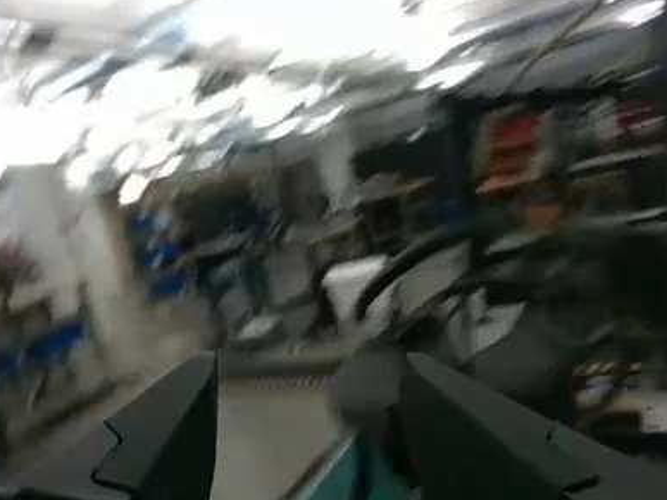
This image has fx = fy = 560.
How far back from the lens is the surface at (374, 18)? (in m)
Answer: 4.64 m
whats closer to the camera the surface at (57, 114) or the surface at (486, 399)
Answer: The surface at (486, 399)
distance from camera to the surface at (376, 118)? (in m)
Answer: 4.88 m
